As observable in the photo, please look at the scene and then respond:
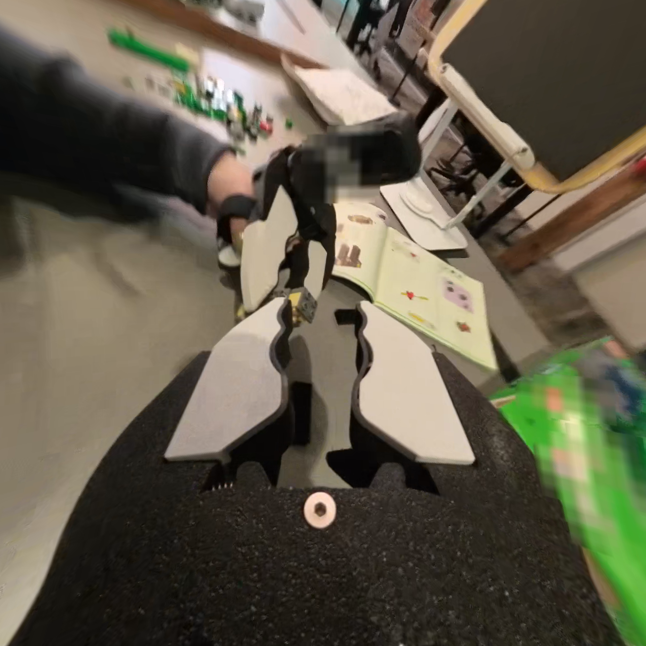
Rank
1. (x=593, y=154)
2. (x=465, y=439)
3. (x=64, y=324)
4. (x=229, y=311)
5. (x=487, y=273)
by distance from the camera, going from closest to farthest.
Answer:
(x=465, y=439) < (x=64, y=324) < (x=229, y=311) < (x=593, y=154) < (x=487, y=273)

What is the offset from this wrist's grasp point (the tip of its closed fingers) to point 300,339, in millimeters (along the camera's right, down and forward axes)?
(-22, 26, 120)

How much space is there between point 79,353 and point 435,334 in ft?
1.165

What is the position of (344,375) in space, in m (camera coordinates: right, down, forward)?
(0.021, 0.052, 0.265)

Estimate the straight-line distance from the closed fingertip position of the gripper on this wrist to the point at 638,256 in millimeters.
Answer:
3898

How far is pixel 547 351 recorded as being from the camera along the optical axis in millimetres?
474

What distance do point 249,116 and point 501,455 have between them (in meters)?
0.512

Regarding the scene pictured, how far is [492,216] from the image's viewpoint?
5.861 feet

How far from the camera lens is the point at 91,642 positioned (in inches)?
1.43

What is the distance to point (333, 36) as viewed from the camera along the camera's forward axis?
785mm

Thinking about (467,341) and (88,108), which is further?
(467,341)

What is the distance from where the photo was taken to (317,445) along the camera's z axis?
22.1cm

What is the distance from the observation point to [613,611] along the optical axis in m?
0.212

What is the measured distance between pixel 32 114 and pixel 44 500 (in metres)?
0.258

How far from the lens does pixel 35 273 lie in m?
0.193

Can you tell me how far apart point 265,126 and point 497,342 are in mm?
487

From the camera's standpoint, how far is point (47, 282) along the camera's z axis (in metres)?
0.193

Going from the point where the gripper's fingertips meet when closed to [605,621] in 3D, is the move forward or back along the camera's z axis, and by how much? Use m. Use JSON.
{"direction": "back", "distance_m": 0.102}

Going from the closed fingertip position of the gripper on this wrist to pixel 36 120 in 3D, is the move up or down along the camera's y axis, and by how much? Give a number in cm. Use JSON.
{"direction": "up", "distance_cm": 13.9}

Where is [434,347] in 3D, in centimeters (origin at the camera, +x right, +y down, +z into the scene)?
(14.3, 3.2, 34.6)

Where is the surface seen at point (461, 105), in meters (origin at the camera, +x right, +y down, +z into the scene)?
(0.211, -0.332, 0.414)

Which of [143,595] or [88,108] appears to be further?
[88,108]

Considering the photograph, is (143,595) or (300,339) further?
(300,339)

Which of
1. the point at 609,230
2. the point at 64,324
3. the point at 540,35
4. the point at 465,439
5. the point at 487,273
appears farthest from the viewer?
the point at 609,230

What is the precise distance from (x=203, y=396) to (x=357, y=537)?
52 mm

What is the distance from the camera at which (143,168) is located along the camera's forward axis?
8.86 inches

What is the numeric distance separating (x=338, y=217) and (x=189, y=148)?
0.677 ft
